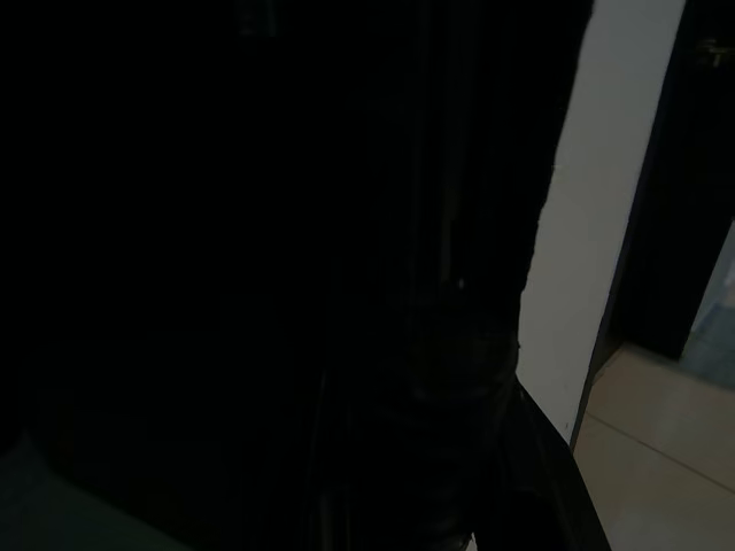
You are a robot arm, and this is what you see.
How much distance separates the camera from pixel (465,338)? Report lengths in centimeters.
6.8 cm

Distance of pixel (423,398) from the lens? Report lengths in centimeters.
6.7 cm

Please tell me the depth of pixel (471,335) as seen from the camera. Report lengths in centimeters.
6.9 cm

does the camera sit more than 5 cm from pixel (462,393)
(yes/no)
yes

